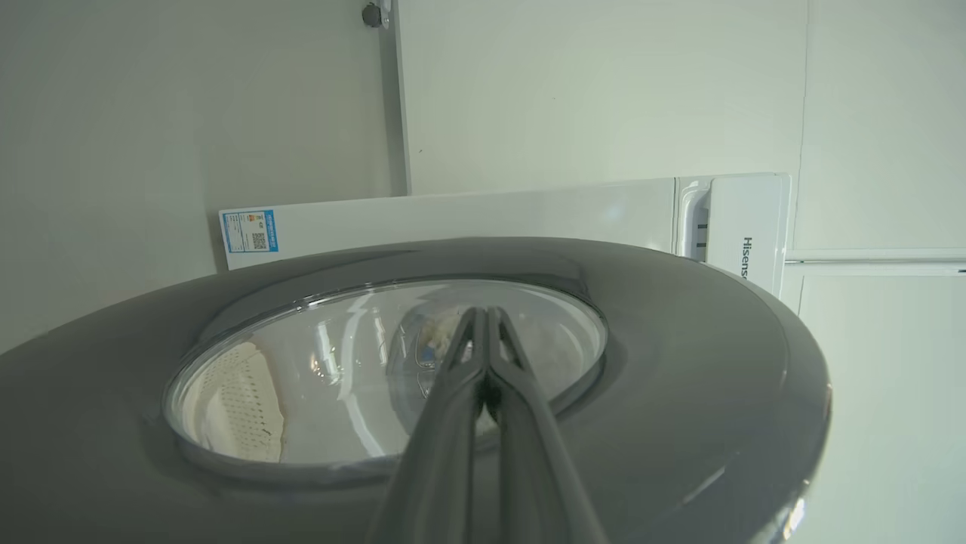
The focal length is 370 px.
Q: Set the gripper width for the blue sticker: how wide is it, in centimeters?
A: 6.3cm
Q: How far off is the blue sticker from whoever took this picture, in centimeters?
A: 56.0cm
